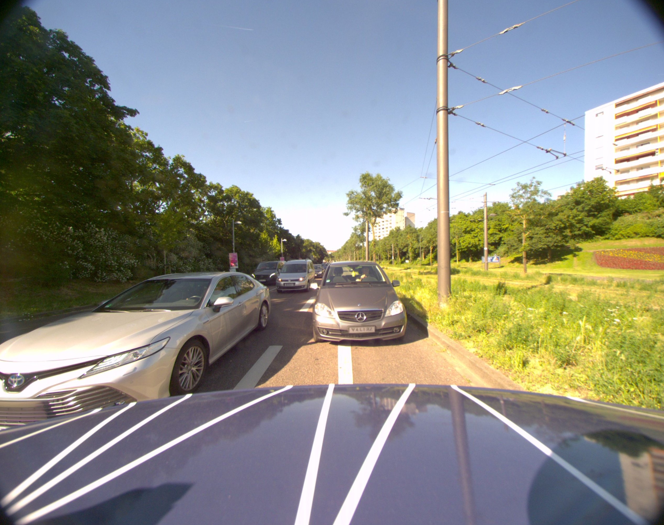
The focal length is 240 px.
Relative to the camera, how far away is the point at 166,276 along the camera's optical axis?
62.3 feet

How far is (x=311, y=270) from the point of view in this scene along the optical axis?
1482 centimetres

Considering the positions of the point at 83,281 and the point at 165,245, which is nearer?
the point at 83,281

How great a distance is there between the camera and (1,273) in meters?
11.0

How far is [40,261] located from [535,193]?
1224 inches

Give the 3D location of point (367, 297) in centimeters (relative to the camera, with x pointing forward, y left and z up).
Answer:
(454, -68, -66)

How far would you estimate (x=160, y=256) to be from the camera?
807 inches

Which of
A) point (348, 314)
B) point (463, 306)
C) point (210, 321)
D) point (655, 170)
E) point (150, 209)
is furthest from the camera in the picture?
point (655, 170)

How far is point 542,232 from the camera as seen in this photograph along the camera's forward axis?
32403 mm

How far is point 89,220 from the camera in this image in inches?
622

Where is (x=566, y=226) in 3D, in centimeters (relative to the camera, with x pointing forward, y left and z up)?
(3261, -3213, 497)

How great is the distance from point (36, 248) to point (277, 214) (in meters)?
47.2

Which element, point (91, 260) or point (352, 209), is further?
point (352, 209)

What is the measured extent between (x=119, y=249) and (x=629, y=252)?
178ft

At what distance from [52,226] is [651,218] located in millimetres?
64357

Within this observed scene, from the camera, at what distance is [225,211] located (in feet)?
92.9

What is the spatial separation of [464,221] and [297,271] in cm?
4558

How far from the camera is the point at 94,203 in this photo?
10.6 meters

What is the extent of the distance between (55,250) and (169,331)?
15.9 metres

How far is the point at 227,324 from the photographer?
387cm

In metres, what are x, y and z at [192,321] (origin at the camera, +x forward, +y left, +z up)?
(3.23, 1.90, -0.80)

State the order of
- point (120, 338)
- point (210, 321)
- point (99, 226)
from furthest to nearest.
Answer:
point (99, 226) > point (210, 321) > point (120, 338)

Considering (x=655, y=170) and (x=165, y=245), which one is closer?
(x=165, y=245)
